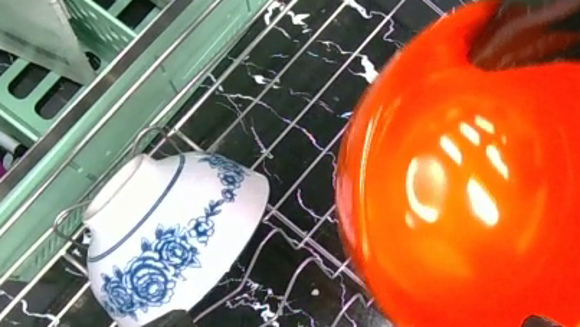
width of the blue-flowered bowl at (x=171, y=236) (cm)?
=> 9.8 centimeters
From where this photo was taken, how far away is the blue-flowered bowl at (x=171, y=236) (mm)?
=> 269 millimeters
